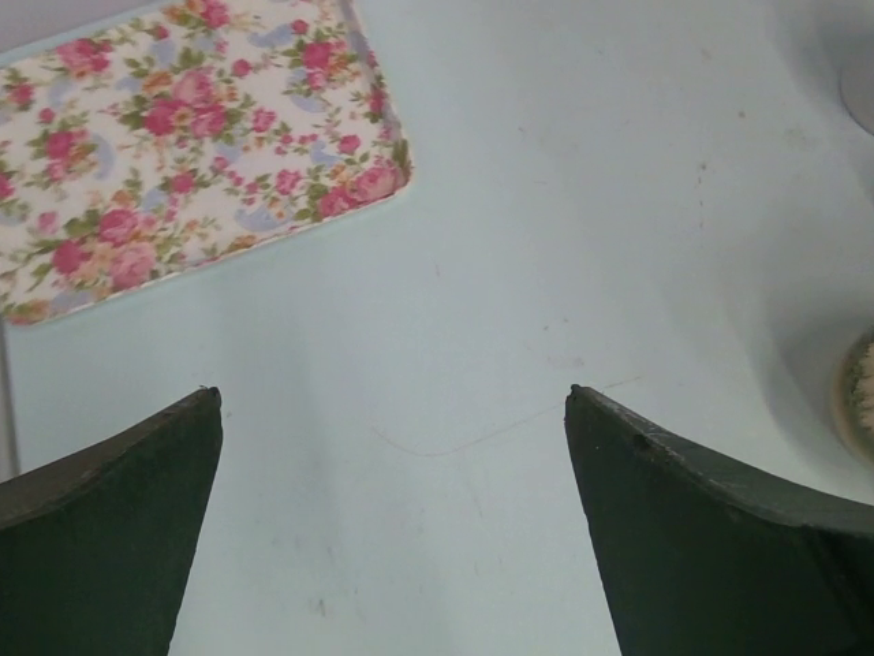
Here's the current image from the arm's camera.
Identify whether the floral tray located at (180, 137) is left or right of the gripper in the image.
Hmm, left.

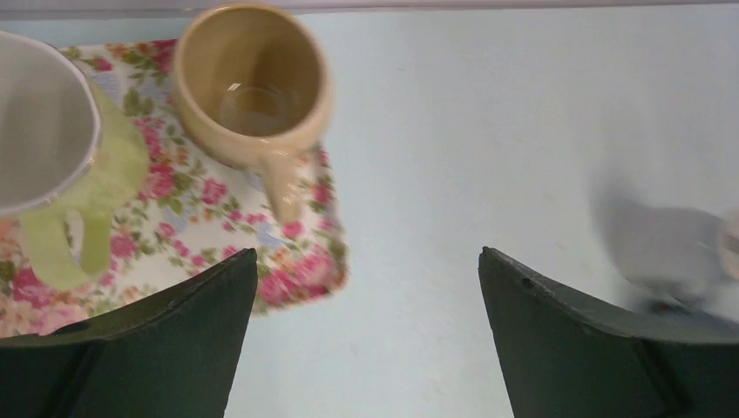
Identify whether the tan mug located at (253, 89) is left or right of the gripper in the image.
Hmm, left.

